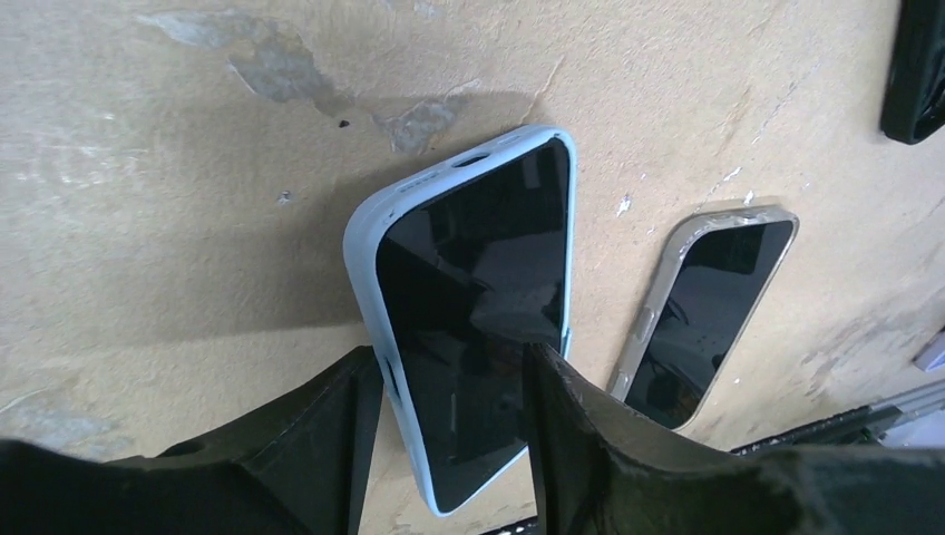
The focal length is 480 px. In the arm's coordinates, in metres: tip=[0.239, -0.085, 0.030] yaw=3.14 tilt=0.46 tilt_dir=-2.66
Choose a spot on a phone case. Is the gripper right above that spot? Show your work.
Phone case: at (385, 206)
Going straight down, the gripper lands at: (454, 353)
Gap right in the picture ≈ -0.016 m
Gap up in the picture ≈ 0.054 m
Picture right, in the arm's axes = (cos(yaw), sin(yaw)) = (cos(3.14), sin(3.14)) = (-1.000, 0.002)
Picture up, in the arm's axes = (-sin(yaw), cos(yaw)) = (-0.002, -1.000)
Move = gap right · picture right + gap up · picture up = -0.016 · (-1.000, 0.002) + 0.054 · (-0.002, -1.000) = (0.016, -0.054) m
New position = tip + move = (0.239, -0.085) + (0.016, -0.054) = (0.255, -0.139) m
Distance to move = √(0.016² + (-0.054)²) = 0.056 m
Lined up (within 0.02 m)? 0.056 ≥ 0.02, so no
